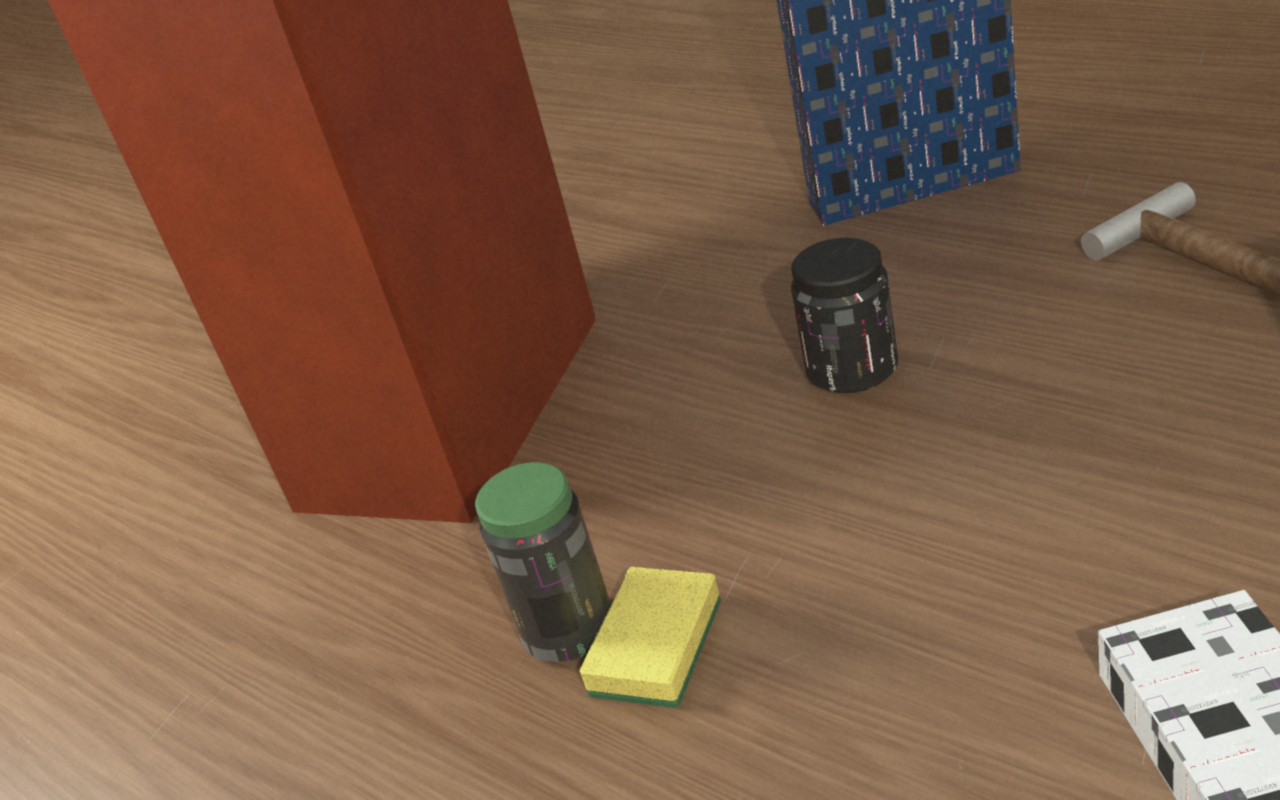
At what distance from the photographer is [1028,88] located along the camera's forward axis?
58.02 inches

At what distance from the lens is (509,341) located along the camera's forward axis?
1116 mm

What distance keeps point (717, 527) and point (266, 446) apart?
14.71 inches

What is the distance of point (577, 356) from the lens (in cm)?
123.3

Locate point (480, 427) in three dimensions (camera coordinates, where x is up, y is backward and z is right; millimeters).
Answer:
(-22, -1073, -127)

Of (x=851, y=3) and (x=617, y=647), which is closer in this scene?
(x=617, y=647)

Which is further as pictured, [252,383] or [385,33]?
[252,383]

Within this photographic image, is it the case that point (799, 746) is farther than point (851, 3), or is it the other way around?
point (851, 3)

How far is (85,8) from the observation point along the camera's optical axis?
2.869ft

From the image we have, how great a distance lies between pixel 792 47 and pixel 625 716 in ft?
2.152

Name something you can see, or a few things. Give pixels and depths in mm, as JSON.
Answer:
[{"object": "sponge", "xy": [651, 637], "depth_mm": 889}, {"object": "hammer", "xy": [1180, 238], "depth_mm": 1141}]

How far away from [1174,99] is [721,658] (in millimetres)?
842

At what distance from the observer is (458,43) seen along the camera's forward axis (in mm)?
1029

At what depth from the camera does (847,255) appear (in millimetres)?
1065

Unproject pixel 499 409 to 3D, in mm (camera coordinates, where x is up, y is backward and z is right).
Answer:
(-8, -1102, -114)

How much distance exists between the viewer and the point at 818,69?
123.7cm

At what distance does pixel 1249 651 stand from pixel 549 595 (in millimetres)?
420

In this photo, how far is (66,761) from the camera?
0.951 m
